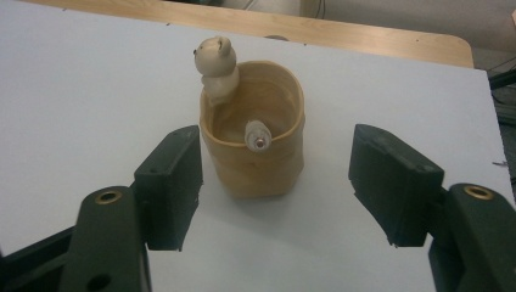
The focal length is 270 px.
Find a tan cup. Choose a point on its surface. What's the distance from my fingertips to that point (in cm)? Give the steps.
Where the fingertips would meet: at (278, 161), depth ≈ 11.2 cm
Tan cup: at (257, 174), depth ≈ 17.2 cm
Ahead = object depth - fingertip depth = 17.2 - 11.2 = 6.0 cm
Right of the fingertips ≈ -0.9 cm
Down from the fingertips ≈ 1.2 cm
Straight-line distance = √(ahead² + right² + down²) = √(6.0² + (-0.9)² + 1.2²) = 6.2 cm
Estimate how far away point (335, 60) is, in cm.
30.4
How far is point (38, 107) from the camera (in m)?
0.288
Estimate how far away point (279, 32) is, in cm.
37.0
